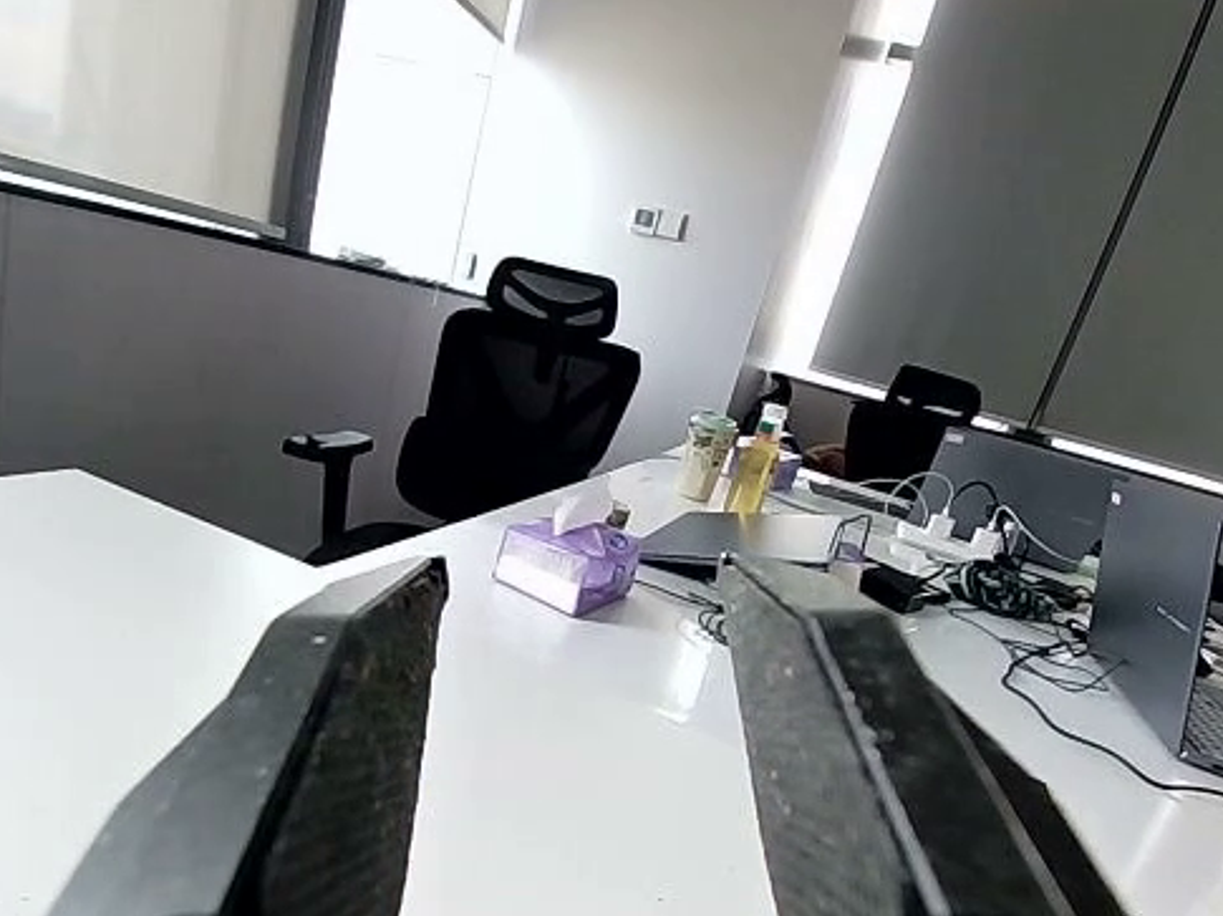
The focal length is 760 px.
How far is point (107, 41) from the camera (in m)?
1.322
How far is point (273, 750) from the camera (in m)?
0.061
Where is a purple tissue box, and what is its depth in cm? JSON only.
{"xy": [578, 571], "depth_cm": 68.8}
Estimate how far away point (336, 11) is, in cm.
171.8
